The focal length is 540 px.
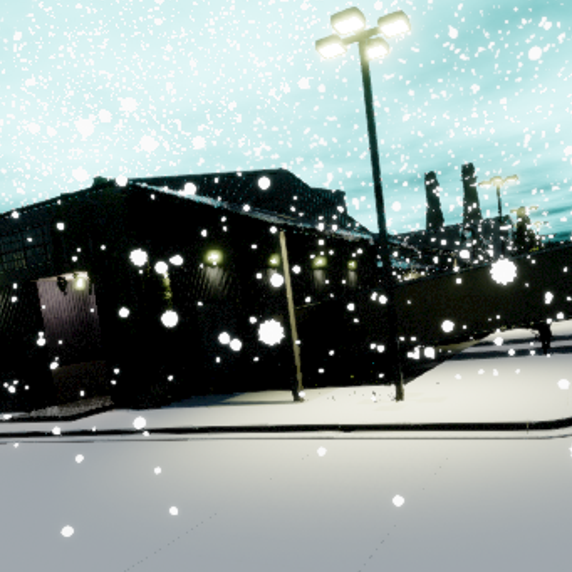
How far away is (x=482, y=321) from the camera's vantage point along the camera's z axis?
21.2 m

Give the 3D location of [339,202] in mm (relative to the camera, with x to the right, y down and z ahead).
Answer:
(3765, -5414, 37027)

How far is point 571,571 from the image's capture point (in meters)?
5.08

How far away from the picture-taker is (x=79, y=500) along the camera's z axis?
32.9 feet

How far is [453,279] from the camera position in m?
21.8

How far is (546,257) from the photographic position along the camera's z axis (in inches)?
788

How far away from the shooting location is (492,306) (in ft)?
68.9

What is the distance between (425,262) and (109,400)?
48.3m

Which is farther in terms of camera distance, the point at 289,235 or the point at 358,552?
the point at 289,235

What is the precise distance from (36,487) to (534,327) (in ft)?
58.1

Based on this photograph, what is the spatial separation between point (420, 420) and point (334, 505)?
4397 millimetres

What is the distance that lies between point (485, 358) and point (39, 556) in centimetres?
1811

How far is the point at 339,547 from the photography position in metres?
6.44

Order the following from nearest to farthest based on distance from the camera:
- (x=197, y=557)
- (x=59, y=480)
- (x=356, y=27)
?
(x=197, y=557)
(x=59, y=480)
(x=356, y=27)

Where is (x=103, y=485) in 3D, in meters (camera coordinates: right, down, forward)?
(-3.71, 4.12, 10.86)

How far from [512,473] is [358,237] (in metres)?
14.1

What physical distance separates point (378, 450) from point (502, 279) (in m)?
7.79

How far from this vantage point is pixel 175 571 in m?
6.49

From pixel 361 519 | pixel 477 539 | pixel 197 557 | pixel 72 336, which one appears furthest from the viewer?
pixel 72 336

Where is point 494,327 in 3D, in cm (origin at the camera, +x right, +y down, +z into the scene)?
(842, 174, 2095)

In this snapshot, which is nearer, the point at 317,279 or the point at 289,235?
the point at 289,235

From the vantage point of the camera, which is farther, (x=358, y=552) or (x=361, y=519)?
(x=361, y=519)

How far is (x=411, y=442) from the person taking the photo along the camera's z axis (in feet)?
36.1
